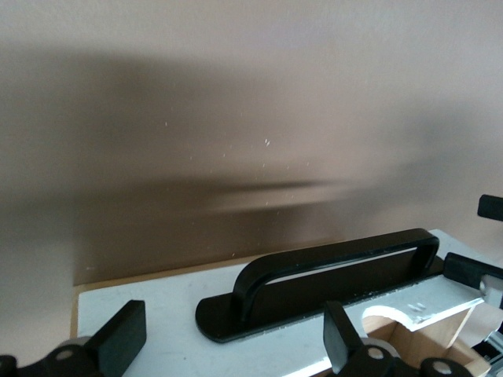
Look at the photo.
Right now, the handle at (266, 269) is 4.6 cm from the gripper tips.
